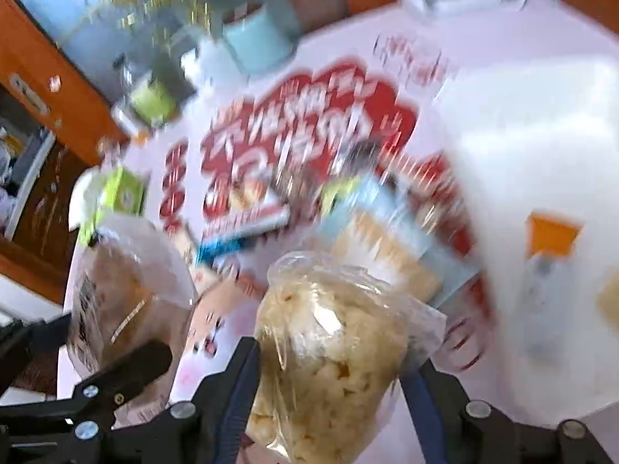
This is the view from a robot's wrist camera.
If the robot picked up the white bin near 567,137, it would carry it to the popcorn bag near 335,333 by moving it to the left in the frame.
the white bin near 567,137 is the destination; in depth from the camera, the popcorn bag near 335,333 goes farther
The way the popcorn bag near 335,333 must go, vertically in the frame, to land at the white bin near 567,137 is up.
